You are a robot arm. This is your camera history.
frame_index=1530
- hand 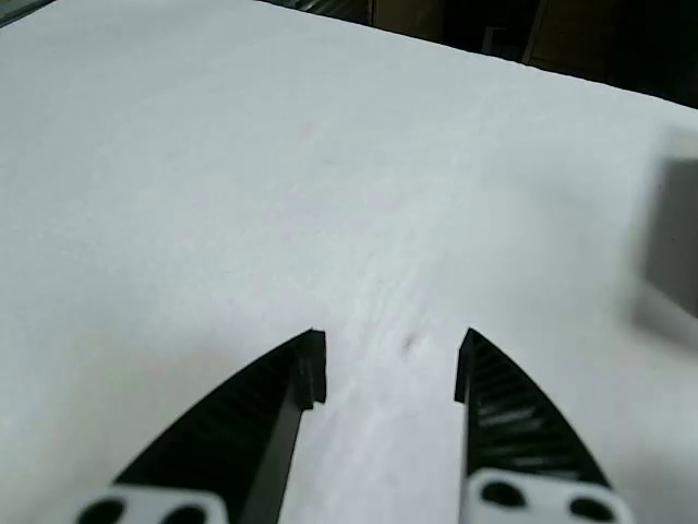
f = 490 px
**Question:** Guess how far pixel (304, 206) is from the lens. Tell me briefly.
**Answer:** Somewhere near 271 mm.

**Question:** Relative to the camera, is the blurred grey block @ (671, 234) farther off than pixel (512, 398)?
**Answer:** yes

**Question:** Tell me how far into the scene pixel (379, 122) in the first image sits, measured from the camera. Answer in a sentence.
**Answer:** The depth is 334 mm.

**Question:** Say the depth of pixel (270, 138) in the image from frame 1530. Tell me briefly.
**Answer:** 312 mm or so.

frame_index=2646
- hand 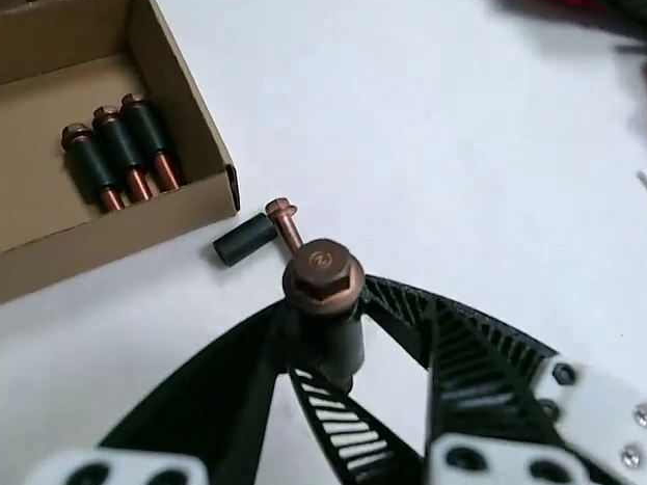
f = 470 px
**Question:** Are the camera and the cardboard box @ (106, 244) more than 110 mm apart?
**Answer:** yes

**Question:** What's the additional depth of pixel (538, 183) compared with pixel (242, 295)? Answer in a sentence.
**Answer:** The gap is 42 mm.

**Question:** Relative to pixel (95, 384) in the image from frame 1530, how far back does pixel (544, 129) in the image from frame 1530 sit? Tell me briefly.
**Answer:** Estimated 142 mm.

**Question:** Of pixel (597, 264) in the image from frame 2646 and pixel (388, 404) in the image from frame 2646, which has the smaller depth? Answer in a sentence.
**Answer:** Pixel (388, 404) in the image from frame 2646 sits closer.

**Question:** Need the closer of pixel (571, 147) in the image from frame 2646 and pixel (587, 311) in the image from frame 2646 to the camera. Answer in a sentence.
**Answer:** Pixel (587, 311) in the image from frame 2646 is the nearer one.

